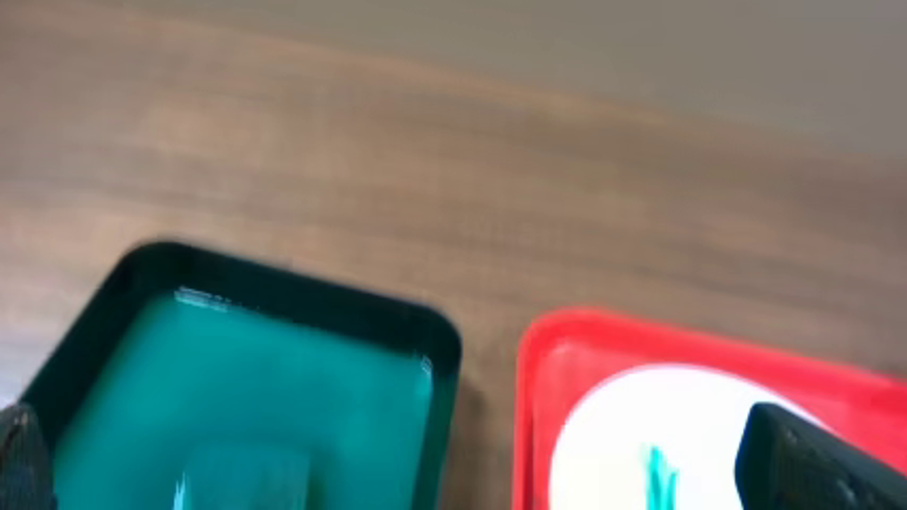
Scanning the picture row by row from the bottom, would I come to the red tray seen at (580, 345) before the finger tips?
No.

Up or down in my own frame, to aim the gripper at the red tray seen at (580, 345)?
Move the gripper down.

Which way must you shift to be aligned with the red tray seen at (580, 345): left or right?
Right, no doubt.

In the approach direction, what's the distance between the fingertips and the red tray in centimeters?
26.0 centimetres forward.

